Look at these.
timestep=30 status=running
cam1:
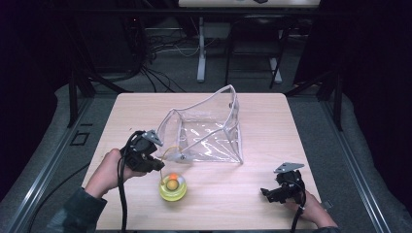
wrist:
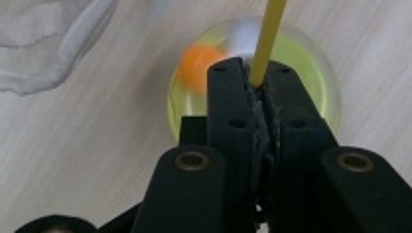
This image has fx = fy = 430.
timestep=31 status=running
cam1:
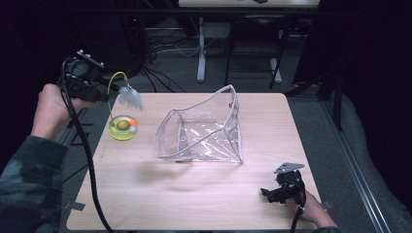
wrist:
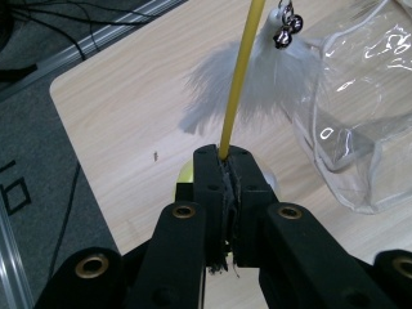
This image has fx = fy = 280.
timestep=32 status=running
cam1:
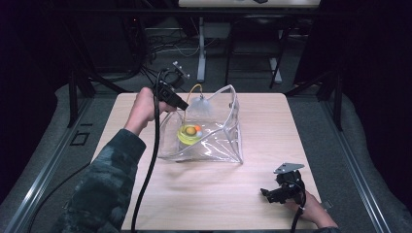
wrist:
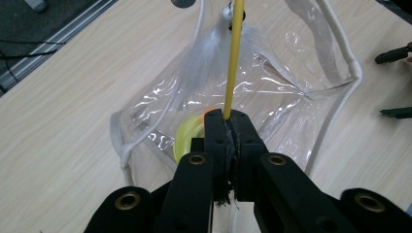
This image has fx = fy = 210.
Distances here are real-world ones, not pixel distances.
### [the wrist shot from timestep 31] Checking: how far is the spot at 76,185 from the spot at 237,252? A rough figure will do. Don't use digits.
One thousand one hundred forty-nine millimetres

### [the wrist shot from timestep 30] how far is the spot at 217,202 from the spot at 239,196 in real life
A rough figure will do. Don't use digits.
Twenty-four millimetres

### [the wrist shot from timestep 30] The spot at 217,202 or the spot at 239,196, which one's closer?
The spot at 217,202

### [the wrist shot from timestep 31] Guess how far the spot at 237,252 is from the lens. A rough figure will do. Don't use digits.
Eighty-six millimetres

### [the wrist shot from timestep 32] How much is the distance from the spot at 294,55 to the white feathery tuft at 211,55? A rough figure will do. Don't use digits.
One hundred fifty-one millimetres

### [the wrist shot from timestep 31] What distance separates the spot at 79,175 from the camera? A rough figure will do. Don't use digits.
One thousand one hundred eleven millimetres

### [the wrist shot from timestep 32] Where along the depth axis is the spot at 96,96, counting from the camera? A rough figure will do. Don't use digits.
Three hundred fifty-seven millimetres

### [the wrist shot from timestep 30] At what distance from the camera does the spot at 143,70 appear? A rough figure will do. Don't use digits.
Two hundred sixty-five millimetres

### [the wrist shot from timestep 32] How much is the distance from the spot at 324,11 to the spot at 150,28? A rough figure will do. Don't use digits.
Three hundred six millimetres

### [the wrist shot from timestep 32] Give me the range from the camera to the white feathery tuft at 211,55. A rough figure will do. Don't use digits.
Three hundred sixty-six millimetres

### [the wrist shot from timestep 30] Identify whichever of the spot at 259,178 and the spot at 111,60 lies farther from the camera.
The spot at 111,60

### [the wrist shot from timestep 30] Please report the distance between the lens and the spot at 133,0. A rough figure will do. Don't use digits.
Two hundred sixty-six millimetres

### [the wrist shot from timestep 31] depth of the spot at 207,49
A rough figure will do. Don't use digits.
Four hundred sixty-two millimetres

